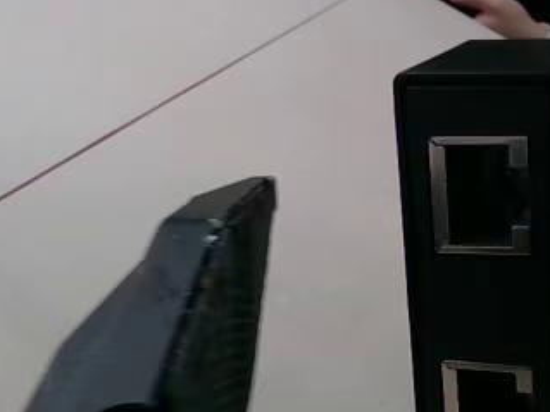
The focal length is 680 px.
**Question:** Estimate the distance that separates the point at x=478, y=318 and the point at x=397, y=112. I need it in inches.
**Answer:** 1.2in

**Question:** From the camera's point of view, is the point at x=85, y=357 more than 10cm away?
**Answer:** no

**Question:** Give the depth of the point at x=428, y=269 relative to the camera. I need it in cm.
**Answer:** 9.5cm

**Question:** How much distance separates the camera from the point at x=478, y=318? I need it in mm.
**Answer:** 94mm

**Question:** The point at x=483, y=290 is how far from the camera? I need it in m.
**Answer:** 0.092m

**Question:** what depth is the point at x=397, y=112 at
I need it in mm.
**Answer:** 93mm

